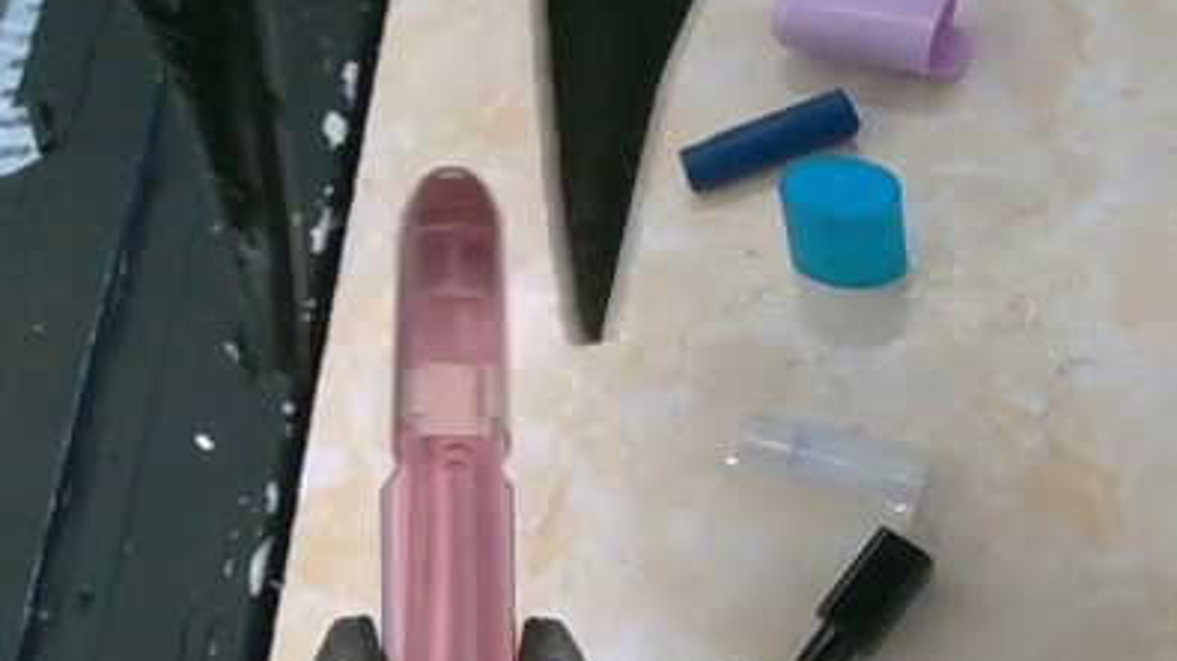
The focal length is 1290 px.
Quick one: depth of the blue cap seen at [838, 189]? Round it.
~27 centimetres
